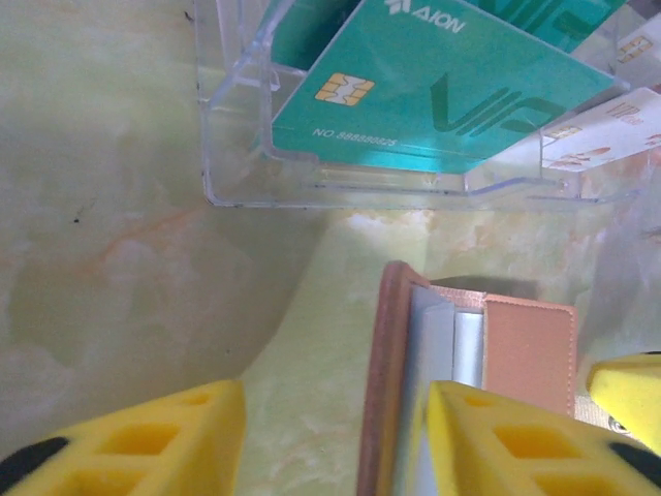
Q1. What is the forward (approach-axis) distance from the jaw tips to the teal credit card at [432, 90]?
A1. About 30 millimeters, forward only.

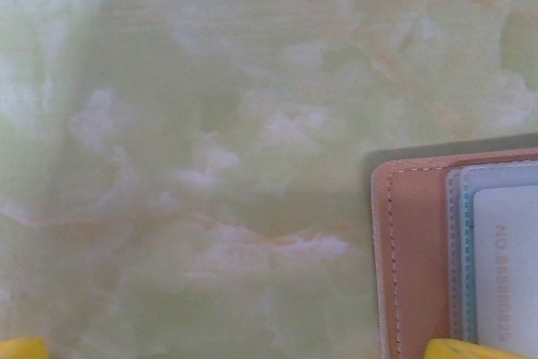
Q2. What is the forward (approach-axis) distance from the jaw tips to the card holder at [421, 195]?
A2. About 18 millimeters, forward only.

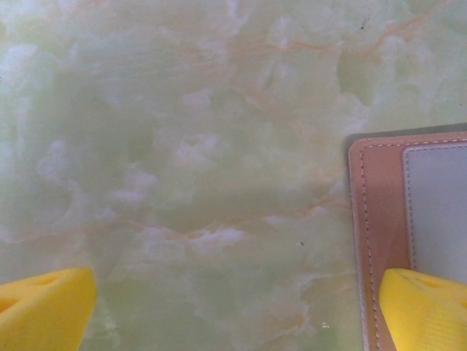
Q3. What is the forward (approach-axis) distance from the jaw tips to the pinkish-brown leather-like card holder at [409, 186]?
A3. About 17 millimeters, forward only.

